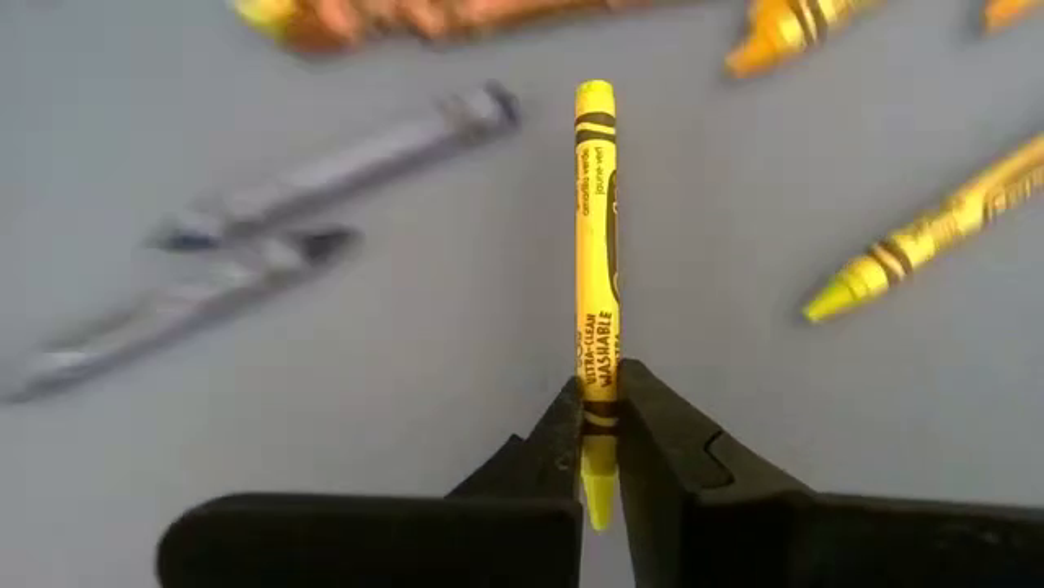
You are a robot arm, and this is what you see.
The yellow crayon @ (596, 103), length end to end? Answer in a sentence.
The length of the yellow crayon @ (596, 103) is about 8.4 cm.
